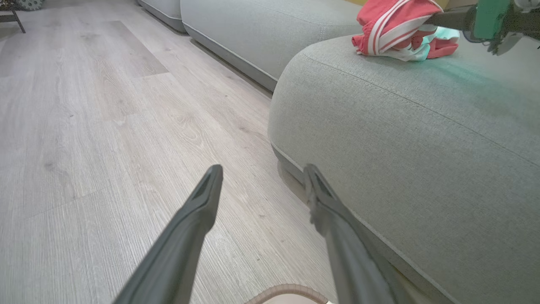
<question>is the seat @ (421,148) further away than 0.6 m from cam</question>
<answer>nope</answer>
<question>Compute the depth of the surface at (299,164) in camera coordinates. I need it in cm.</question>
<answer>46.3 cm</answer>
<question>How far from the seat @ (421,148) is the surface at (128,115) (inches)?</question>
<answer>33.9 in</answer>
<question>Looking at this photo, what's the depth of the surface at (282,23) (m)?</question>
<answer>0.721 m</answer>
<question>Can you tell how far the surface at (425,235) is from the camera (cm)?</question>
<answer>29.9 cm</answer>
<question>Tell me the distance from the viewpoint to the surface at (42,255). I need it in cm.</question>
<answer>38.2 cm</answer>
